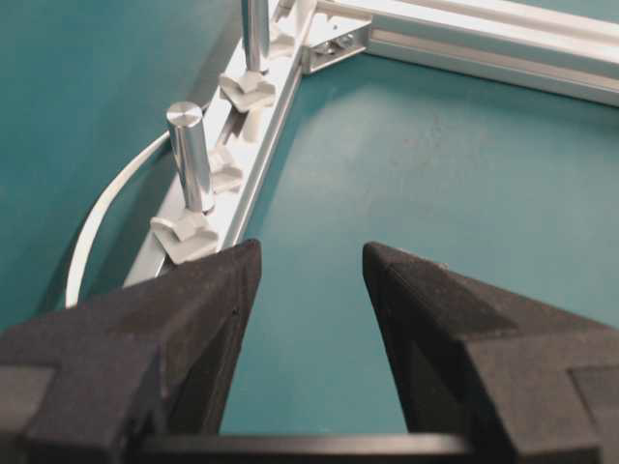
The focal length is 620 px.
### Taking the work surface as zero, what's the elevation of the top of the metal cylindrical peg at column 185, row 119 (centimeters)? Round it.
It reaches 8cm.

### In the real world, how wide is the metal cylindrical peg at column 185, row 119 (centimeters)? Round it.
Just about 1cm.

